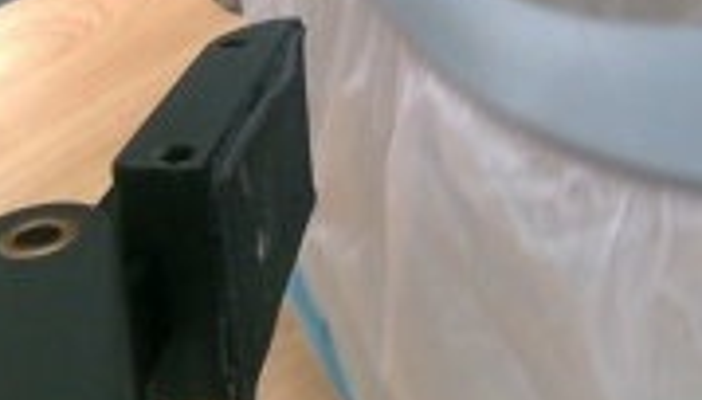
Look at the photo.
sensor-to-point at (x=452, y=52) distance (inches): 6.2
sensor-to-point at (x=409, y=245) distance (inches): 7.1
sensor-to-point at (x=649, y=331) distance (inches): 6.6
sensor-to-point at (x=107, y=162) distance (inches): 17.7
sensor-to-point at (x=347, y=229) distance (inches): 8.7
sensor-to-point at (x=660, y=186) distance (inches): 5.7
